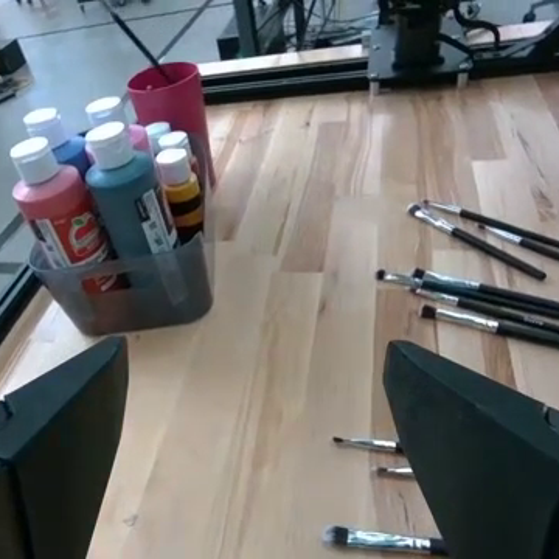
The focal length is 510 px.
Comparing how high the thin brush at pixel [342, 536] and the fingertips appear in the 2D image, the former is lower.
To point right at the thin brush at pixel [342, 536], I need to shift 0.060 m right and 0.166 m down.
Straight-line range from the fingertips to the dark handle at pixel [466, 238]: 0.378 m.
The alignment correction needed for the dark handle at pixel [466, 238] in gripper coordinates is 0.203 m right and 0.052 m down.
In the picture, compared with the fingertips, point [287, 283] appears higher.
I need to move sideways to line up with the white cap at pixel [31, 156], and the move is 0.133 m left.
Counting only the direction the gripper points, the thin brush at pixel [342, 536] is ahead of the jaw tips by 0.112 m.
